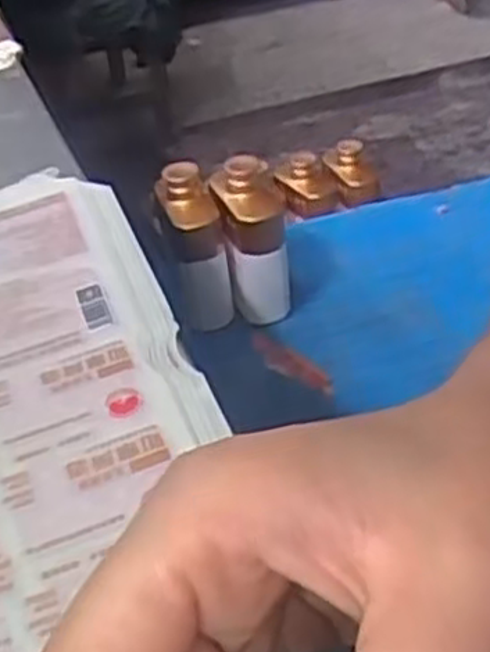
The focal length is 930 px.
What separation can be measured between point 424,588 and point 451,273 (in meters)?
1.000

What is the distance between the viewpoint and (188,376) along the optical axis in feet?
1.473

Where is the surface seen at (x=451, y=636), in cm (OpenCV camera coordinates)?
(3.2, 4.7, 14.1)

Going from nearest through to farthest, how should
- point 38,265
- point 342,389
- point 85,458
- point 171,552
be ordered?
point 171,552
point 85,458
point 38,265
point 342,389

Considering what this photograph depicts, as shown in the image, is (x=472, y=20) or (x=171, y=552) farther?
(x=472, y=20)

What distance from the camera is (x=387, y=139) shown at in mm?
1845

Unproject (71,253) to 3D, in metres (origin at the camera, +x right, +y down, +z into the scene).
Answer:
(-0.101, -0.042, 0.549)

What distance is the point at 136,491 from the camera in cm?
39.8

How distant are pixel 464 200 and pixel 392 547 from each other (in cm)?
114.9

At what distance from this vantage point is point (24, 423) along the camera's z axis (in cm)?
44.0

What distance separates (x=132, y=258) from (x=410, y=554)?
39.2 centimetres

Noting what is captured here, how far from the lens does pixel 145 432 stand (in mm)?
422

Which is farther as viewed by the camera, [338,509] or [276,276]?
[276,276]

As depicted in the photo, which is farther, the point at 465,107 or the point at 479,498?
the point at 465,107

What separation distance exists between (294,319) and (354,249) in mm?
155

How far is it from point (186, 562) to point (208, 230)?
33.45 inches

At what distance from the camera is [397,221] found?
1200 mm

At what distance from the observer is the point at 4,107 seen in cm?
72.3

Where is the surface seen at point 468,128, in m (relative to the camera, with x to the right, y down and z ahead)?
(0.440, -0.389, 1.846)

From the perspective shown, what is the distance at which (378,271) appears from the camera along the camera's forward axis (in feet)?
3.686

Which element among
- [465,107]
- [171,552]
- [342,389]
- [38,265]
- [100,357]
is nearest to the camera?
[171,552]

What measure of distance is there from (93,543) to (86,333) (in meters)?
0.138

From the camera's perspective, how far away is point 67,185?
23.96 inches
